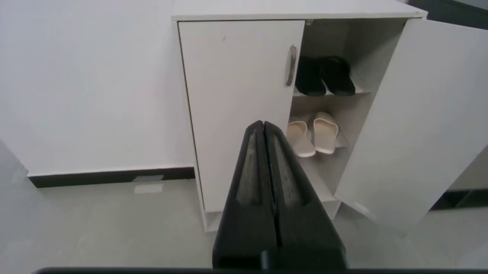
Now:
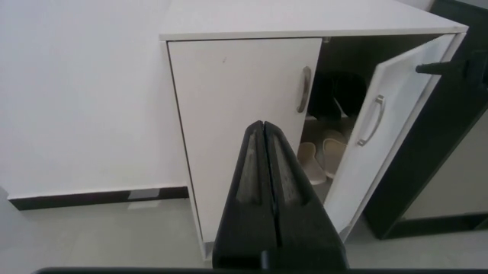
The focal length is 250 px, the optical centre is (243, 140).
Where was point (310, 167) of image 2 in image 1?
[301, 142]
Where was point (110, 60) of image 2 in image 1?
[123, 46]
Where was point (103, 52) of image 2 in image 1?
[118, 38]
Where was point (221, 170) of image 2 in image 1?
[221, 140]
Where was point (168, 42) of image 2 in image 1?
[178, 22]
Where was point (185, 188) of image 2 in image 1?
[192, 168]
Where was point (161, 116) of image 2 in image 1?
[167, 98]
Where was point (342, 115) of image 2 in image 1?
[327, 92]
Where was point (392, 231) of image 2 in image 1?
hidden
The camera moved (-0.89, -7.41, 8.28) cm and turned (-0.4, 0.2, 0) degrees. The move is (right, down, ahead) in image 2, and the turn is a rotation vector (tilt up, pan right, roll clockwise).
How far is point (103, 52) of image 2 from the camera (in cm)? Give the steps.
Match in image 1: (118, 38)
Lens distortion: small
With the camera's turn undone = (118, 38) rotated by (0.4, -0.2, 0) degrees = (117, 36)
Parallax in y = 36 - 52 = -16 px
Pixels from centre = 36 - 140 = -104 px
Depth = (focal length · move down - pixels from centre · move ahead) / parallax = (250 · (-7.41) - (-104) · 8.28) / (-16) = (-1852.5 - (-861.12)) / (-16) = -991.38 / (-16) = 62.0 cm
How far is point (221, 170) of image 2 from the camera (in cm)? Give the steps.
Match in image 1: (221, 140)
Lens distortion: small
With the camera's turn undone = (221, 140) rotated by (0.4, -0.2, 0) degrees = (220, 138)
Parallax in y = 138 - 170 = -32 px
Pixels from centre = 138 - 140 = -2 px
Depth = (focal length · move down - pixels from centre · move ahead) / parallax = (250 · (-7.41) - (-2) · 8.28) / (-32) = (-1852.5 - (-16.56)) / (-32) = -1835.94 / (-32) = 57.4 cm
